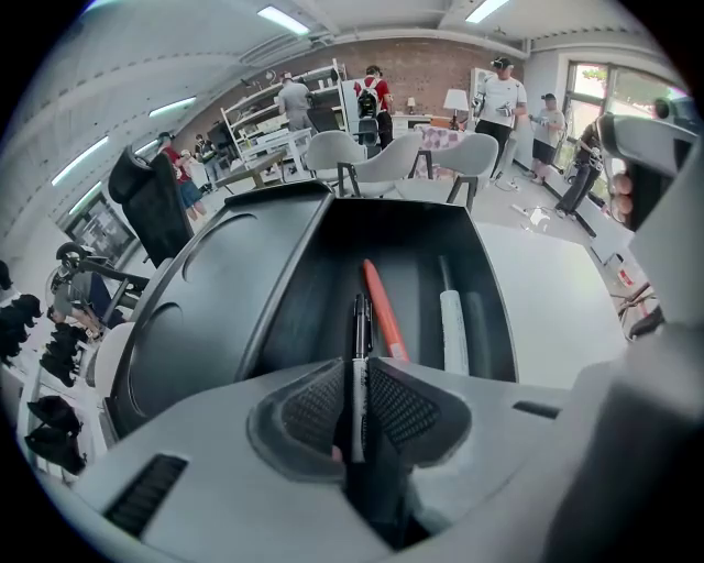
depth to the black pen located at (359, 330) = 4.7 in
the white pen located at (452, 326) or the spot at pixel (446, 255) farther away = the spot at pixel (446, 255)
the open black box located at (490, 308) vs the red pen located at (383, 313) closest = the open black box
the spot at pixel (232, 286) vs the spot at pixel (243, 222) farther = the spot at pixel (243, 222)
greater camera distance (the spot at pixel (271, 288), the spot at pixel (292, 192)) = the spot at pixel (292, 192)
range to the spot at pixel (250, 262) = 3.8 in
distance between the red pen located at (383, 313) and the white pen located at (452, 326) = 2.0 in
